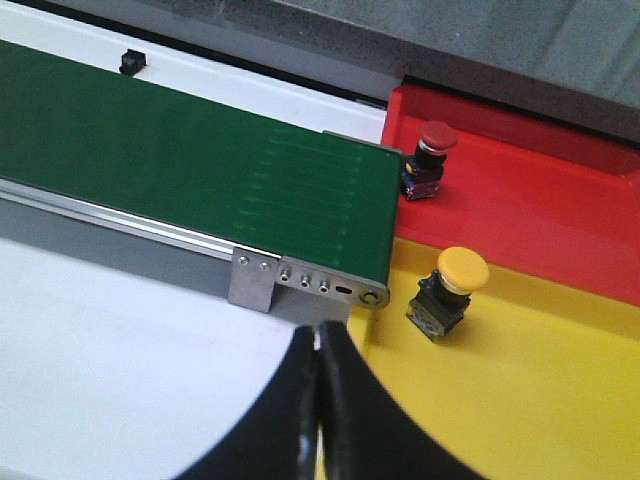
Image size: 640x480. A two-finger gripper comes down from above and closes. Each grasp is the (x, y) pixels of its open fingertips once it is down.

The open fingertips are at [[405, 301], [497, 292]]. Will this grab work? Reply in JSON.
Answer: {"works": true}

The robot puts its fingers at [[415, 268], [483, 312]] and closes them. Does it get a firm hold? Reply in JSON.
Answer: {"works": true}

